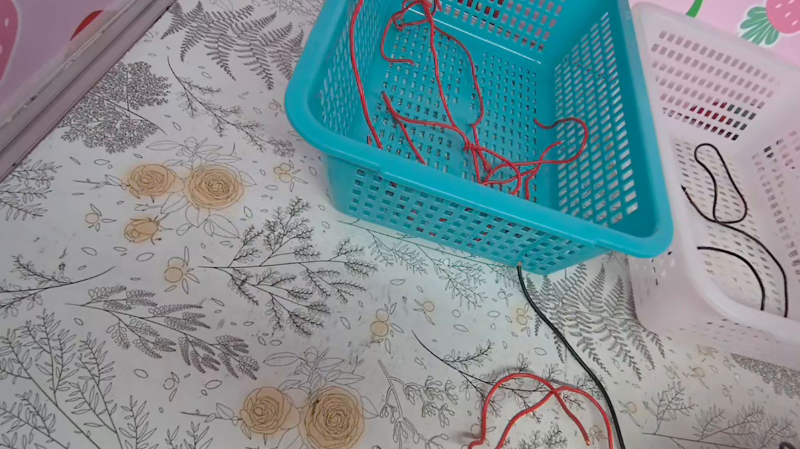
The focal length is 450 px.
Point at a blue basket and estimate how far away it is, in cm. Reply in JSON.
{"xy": [532, 5], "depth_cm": 50.0}
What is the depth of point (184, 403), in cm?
26.1
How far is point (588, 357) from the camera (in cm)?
36.4
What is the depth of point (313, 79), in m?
0.269
